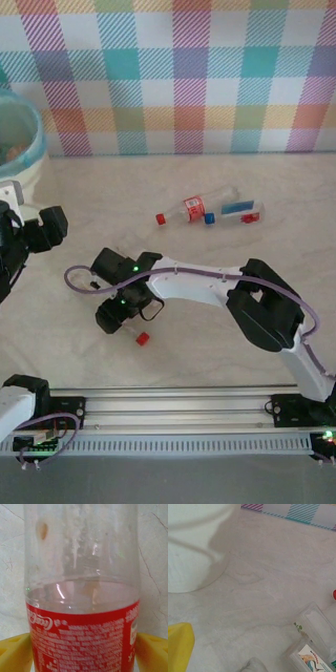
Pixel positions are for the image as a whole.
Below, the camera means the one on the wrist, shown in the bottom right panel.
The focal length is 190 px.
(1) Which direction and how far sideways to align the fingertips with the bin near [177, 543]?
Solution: 5.1 inches left
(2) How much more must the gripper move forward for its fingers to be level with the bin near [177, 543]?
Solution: 6.7 inches
